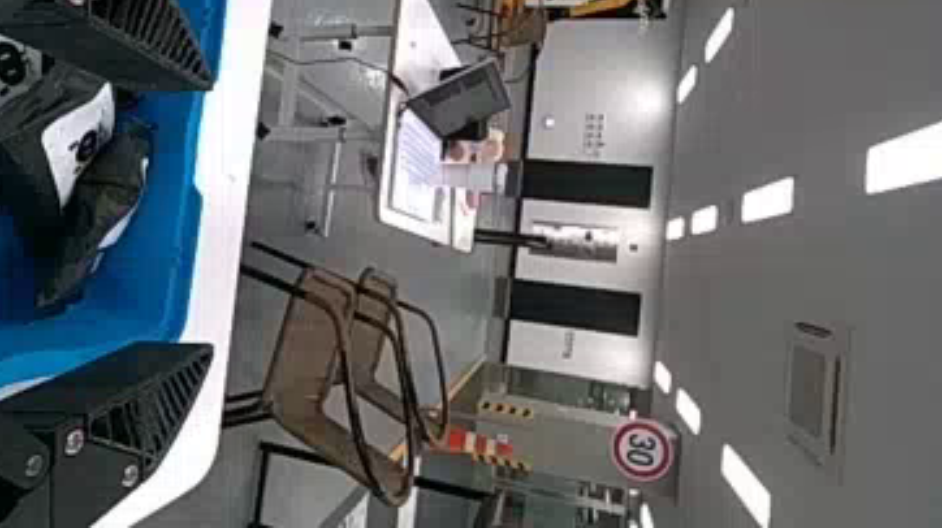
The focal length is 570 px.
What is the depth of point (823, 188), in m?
3.90
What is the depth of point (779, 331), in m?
4.41
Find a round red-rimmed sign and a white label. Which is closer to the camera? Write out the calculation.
Round red-rimmed sign: at (641, 443), depth ≈ 445.5 cm
White label: at (74, 139), depth ≈ 33.9 cm
Compare the depths: 33.9 < 445.5
Answer: white label
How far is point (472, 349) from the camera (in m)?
7.55
